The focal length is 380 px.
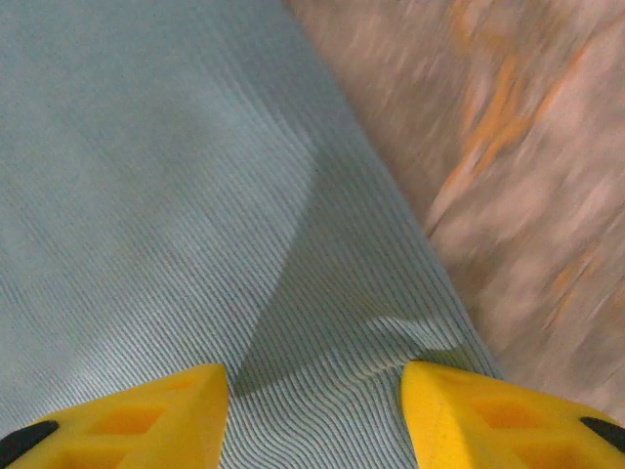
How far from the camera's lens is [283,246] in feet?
0.285

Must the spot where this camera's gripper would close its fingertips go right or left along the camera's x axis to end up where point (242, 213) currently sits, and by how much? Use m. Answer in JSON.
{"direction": "left", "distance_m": 0.017}

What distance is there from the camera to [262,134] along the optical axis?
8.1 centimetres

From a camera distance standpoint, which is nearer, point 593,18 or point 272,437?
point 593,18

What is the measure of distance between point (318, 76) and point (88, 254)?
2.81 inches

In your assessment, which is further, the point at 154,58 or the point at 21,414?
the point at 21,414

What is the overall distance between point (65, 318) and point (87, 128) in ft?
0.167

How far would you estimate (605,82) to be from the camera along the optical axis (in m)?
0.070

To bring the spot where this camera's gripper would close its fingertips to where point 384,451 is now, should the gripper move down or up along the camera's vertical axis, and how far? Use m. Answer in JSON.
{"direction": "down", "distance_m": 0.019}

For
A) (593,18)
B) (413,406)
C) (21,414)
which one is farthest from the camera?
(21,414)

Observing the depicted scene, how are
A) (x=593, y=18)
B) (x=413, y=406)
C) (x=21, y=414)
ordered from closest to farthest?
1. (x=593, y=18)
2. (x=413, y=406)
3. (x=21, y=414)

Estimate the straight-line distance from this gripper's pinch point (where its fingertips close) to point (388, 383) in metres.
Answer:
0.017

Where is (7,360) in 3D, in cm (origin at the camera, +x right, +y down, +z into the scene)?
(-8.7, 3.5, 10.7)

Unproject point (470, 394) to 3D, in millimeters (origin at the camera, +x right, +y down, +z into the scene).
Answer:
(30, 30, 72)

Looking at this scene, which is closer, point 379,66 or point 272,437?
point 379,66

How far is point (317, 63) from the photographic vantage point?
76 millimetres

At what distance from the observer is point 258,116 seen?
0.264 feet

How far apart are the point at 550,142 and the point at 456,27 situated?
0.029 metres

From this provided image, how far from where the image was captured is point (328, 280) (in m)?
0.087

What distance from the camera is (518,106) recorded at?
0.239 feet

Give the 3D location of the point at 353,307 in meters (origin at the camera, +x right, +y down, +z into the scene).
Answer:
(0.009, 0.016, 0.087)

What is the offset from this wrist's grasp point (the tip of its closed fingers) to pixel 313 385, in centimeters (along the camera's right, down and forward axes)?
(-0.1, 0.1, -0.1)

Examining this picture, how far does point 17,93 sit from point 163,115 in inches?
1.42

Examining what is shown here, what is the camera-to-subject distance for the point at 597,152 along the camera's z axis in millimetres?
73

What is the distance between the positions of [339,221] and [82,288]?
70mm

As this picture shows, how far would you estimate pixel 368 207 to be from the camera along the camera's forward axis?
0.081 metres

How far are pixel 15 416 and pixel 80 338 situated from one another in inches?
1.41
